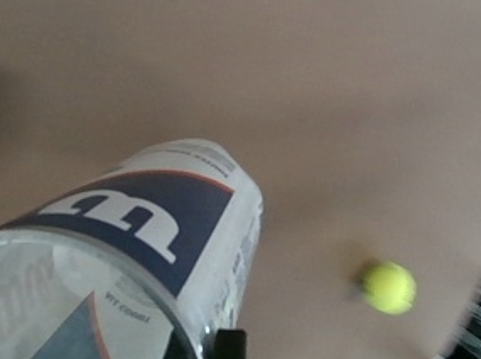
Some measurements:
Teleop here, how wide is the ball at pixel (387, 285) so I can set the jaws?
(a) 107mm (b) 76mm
(b) 76mm
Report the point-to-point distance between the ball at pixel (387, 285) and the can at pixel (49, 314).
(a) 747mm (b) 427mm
(a) 747mm
